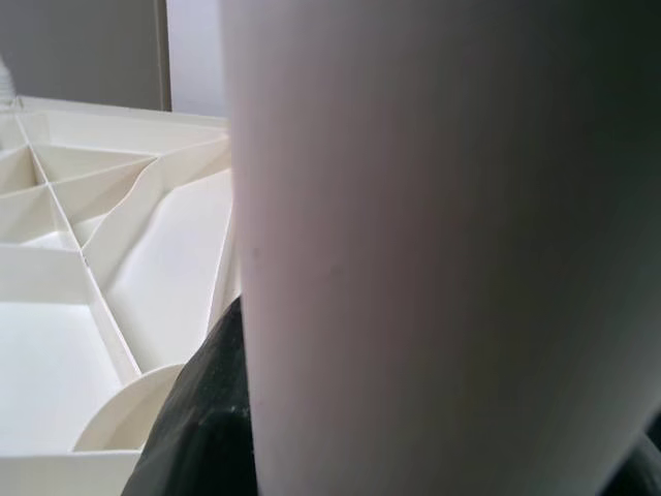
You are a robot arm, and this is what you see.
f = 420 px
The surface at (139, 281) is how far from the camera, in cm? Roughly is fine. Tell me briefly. The camera is separated from the surface at (139, 281) by 26 cm.
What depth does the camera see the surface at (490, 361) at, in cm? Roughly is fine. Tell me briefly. The surface at (490, 361) appears at a camera distance of 6 cm.
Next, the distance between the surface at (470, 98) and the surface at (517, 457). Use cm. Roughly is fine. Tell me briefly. From the surface at (470, 98) to the surface at (517, 457) it is 5 cm.
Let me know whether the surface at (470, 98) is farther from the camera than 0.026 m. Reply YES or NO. YES
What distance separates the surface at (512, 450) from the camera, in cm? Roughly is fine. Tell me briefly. The surface at (512, 450) lies at roughly 6 cm from the camera.
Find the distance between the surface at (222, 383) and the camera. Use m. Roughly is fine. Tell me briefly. In camera coordinates, the surface at (222, 383) has a depth of 0.07 m.
